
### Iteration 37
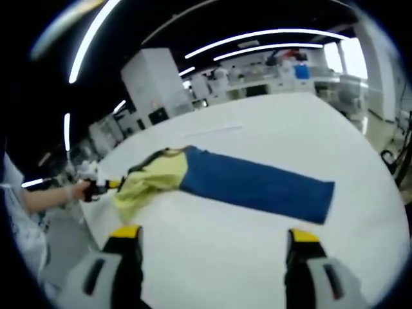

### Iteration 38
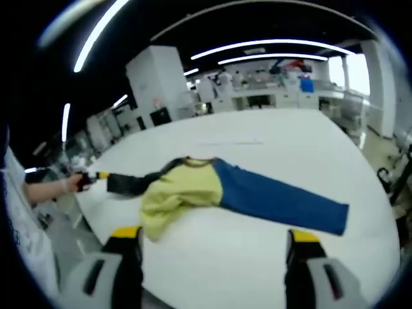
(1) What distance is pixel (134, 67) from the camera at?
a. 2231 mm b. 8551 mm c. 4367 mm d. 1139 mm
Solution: a
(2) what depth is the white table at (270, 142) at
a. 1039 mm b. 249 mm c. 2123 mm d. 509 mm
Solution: d
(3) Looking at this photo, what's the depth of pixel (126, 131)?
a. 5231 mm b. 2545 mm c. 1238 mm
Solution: a
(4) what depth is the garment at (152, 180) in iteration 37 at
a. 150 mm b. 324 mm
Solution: b
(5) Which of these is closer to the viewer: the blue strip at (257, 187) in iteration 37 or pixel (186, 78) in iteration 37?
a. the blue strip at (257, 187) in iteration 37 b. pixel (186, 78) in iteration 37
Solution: a
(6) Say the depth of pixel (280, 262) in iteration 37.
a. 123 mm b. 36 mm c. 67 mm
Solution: a
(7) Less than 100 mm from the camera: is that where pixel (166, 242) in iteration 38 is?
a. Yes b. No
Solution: b
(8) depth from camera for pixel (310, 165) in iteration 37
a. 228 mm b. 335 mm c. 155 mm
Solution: a
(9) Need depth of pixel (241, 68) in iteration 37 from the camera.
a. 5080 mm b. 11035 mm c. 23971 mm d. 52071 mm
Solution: a
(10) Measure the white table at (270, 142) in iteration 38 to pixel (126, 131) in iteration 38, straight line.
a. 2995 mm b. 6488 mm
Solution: b
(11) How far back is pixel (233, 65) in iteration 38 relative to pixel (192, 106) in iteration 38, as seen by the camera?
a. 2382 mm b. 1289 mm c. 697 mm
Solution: a
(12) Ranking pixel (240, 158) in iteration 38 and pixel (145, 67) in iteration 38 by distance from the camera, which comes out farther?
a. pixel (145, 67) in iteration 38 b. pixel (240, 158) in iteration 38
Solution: a
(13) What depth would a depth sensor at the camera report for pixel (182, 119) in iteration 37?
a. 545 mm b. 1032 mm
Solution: b
